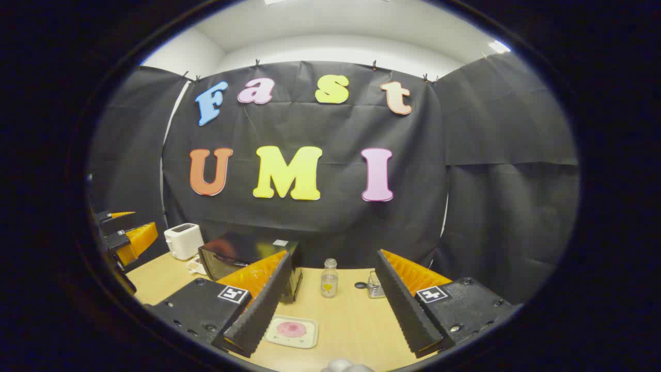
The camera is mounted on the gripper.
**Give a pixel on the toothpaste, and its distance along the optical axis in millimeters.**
I can't find the toothpaste in this picture.

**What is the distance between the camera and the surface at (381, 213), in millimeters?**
786 mm

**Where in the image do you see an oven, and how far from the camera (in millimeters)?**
(242, 258), 416 mm

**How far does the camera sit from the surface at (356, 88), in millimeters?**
826 mm

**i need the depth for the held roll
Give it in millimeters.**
I'd need a view that shows the held roll, and this one doesn't.

